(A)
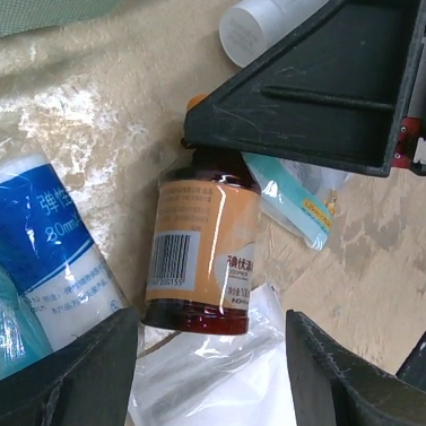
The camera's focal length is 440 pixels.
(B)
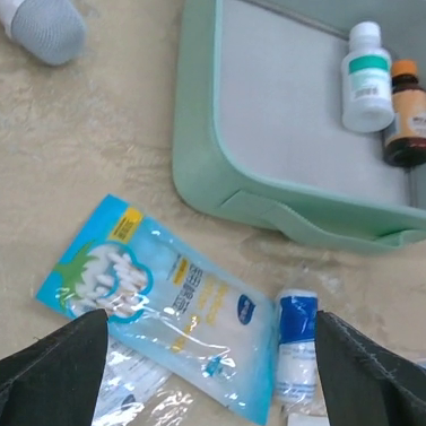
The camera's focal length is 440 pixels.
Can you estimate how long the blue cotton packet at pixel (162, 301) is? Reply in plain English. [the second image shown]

Around 0.168 m long.

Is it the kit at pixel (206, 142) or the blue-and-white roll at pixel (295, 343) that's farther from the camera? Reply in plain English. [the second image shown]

That would be the blue-and-white roll.

